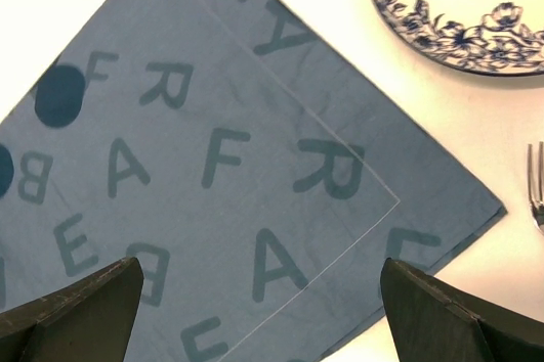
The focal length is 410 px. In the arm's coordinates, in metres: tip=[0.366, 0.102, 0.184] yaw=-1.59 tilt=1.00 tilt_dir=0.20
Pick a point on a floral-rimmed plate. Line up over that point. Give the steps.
Floral-rimmed plate: pixel (506, 38)
Where the gripper would land: (336, 258)
Offset right in the picture ≈ 0.126 m
Offset up in the picture ≈ 0.156 m
Picture right, in the arm's axes = (cos(yaw), sin(yaw)) = (cos(-1.59), sin(-1.59)) = (-0.019, -1.000)
Picture up, in the arm's axes = (-sin(yaw), cos(yaw)) = (1.000, -0.019)
Move = offset right · picture right + offset up · picture up = 0.126 · (-0.019, -1.000) + 0.156 · (1.000, -0.019) = (0.154, -0.129) m
New position = tip + move = (0.366, 0.102) + (0.154, -0.129) = (0.520, -0.027) m
Length of the move = √(0.154² + (-0.129)²) = 0.201 m
Lined up already (within 0.02 m)? 0.201 ≥ 0.02, so no
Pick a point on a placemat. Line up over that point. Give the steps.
Placemat: pixel (197, 139)
Where the gripper would land: (336, 258)
Offset right in the picture ≈ -0.124 m
Offset up in the picture ≈ 0.109 m
Picture right, in the arm's axes = (cos(yaw), sin(yaw)) = (cos(-1.59), sin(-1.59)) = (-0.019, -1.000)
Picture up, in the arm's axes = (-sin(yaw), cos(yaw)) = (1.000, -0.019)
Move = offset right · picture right + offset up · picture up = -0.124 · (-0.019, -1.000) + 0.109 · (1.000, -0.019) = (0.111, 0.122) m
New position = tip + move = (0.366, 0.102) + (0.111, 0.122) = (0.477, 0.224) m
Length of the move = √(0.111² + 0.122²) = 0.165 m
Lined up already (within 0.02 m)? 0.165 ≥ 0.02, so no
